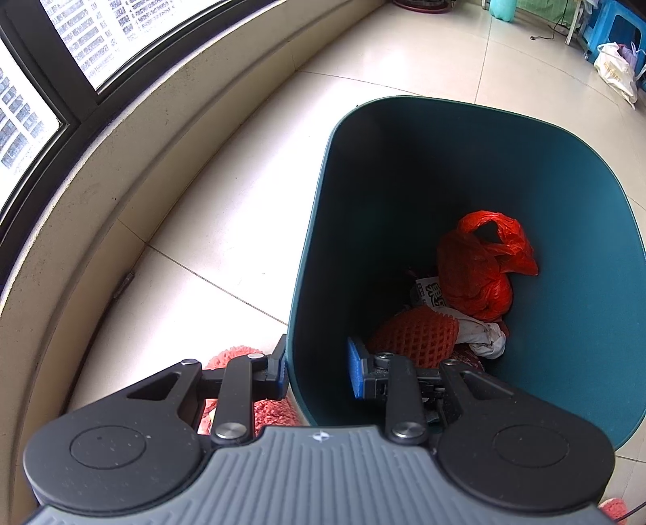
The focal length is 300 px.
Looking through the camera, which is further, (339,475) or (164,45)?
(164,45)

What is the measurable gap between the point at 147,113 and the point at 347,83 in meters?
0.452

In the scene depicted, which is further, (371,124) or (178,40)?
(178,40)

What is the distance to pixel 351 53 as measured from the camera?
2.210 ft

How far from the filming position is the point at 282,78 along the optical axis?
621mm

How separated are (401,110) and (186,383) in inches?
6.61

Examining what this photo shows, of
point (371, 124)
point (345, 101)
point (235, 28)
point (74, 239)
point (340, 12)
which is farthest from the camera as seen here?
point (340, 12)

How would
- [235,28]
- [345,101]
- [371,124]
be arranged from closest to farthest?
[371,124] → [235,28] → [345,101]

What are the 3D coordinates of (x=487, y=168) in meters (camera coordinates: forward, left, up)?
(0.173, -0.113, 0.068)

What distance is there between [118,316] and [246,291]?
0.849 feet

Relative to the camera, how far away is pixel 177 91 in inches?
15.76

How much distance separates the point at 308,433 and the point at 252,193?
489 millimetres

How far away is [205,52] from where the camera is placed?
400 millimetres

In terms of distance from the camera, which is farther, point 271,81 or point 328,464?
point 271,81

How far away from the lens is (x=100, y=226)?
1.258ft

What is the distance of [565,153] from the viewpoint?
0.130 meters

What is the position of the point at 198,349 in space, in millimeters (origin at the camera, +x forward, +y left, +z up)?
(406, 182, -120)

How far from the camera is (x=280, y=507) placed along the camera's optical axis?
0.040 meters

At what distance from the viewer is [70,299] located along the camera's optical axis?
0.363 meters

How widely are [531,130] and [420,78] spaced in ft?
2.029

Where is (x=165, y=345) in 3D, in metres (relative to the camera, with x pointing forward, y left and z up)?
(0.413, 0.244, -0.120)

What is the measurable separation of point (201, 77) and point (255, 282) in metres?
0.383

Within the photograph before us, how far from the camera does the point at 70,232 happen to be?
333mm
